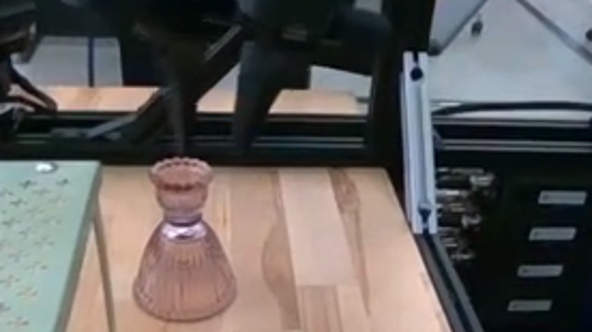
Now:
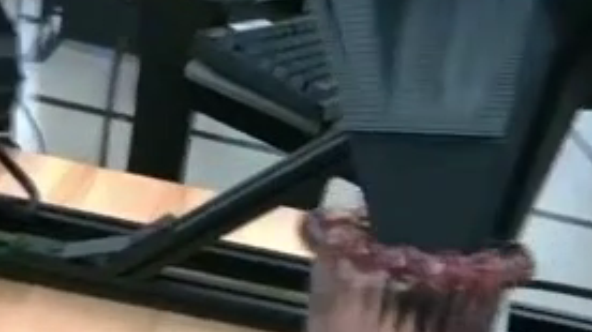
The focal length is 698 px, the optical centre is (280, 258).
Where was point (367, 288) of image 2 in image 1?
moved
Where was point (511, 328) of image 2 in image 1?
[453, 135]
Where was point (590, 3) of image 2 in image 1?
moved
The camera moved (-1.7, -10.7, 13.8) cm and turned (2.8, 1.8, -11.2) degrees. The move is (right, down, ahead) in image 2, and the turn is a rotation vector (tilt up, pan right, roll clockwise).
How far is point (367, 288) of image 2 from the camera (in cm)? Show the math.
Same point in image 1: it moved, so can't triangulate
Estimated depth ≈ 11.2 cm
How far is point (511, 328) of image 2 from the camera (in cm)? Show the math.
Same point in image 1: (453, 135)
Lens distortion: small
Corrected for the turn = (453, 135) rotated by (-2.8, -1.8, 11.2) degrees = (446, 204)
Shift in y = 204 − 328 = -124 px
Pixels from centre = 204 − 258 = -54 px
Depth = (focal length × move down − pixels from centre × move ahead) ÷ shift = (698 × (-10.7) − (-54) × 13.8) ÷ (-124) = (-7468.6 − (-745.2)) ÷ (-124) = -6723.4 ÷ (-124) = 54.2 cm
